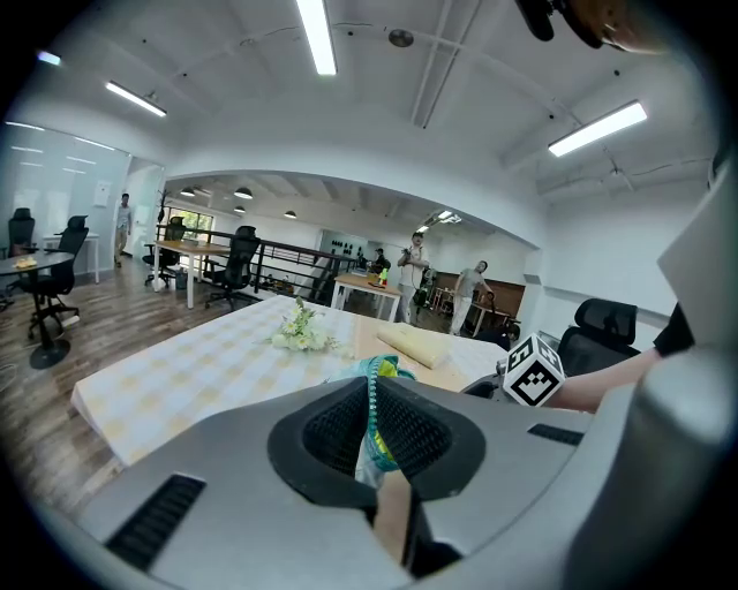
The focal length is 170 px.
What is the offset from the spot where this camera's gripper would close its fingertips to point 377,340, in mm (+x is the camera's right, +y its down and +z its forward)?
(25, 111, 492)

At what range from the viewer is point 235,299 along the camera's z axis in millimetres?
2277

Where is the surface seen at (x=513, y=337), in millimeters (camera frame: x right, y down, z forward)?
(2988, 883, 2920)

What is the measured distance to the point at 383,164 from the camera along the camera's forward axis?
8.203 feet

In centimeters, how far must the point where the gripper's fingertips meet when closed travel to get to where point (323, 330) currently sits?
36.3

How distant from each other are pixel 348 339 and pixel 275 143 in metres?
3.800

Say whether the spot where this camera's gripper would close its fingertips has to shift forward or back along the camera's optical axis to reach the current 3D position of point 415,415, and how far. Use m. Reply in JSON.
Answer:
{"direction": "back", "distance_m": 0.043}

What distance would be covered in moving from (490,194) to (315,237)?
4557mm

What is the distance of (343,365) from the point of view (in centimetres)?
40.7

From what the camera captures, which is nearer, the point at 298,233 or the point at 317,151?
the point at 317,151

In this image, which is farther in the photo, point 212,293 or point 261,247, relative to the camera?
point 261,247

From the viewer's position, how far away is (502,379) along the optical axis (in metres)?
0.225

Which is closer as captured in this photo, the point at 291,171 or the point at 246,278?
the point at 246,278

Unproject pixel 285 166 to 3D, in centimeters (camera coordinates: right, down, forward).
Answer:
(-145.0, -224.5, 248.5)

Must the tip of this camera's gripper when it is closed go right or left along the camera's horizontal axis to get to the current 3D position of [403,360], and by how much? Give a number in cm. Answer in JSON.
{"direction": "right", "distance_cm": 9.6}

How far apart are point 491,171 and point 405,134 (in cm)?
172.9

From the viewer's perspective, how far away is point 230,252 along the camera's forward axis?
5.978ft

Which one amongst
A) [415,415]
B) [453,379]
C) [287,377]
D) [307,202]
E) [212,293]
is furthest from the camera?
[307,202]

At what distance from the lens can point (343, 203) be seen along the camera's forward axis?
479.3 centimetres

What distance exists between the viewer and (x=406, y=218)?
4938 millimetres

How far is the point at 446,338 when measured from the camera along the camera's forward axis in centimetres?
78.1

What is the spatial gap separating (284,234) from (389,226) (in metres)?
3.213

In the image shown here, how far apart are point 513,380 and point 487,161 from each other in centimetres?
395.7

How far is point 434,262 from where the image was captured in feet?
17.902

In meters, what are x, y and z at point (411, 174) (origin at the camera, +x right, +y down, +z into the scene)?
(0.715, -2.000, 2.530)

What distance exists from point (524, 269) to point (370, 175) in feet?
12.215

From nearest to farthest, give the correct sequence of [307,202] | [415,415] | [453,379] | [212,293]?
[415,415]
[453,379]
[212,293]
[307,202]
